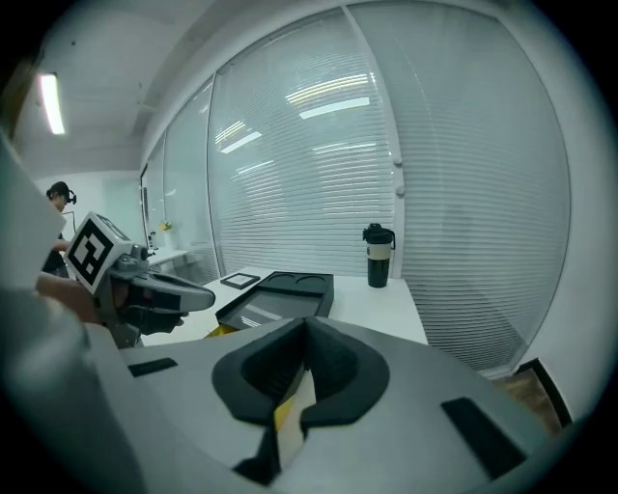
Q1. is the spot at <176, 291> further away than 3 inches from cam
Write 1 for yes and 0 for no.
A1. 1

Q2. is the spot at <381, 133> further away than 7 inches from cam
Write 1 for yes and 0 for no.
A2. 1

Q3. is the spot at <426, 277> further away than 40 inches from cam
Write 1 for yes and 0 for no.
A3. 0

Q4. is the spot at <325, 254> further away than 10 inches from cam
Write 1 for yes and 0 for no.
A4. 1

